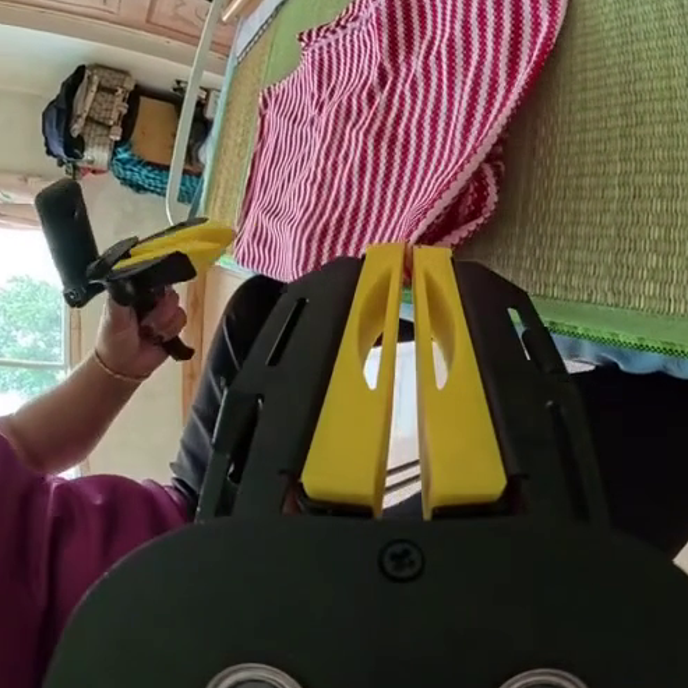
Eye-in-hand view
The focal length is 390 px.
depth at the point at [285, 56]: 56 centimeters.
closest between the point at [307, 246] and the point at [542, 473]: The point at [542, 473].
the point at [397, 60] z-depth: 31 centimeters.
the point at [281, 380] observed depth: 8 centimeters.
distance from camera to the point at [165, 52]: 148 centimeters.
camera-to-point at [521, 387] distance: 8 centimeters.
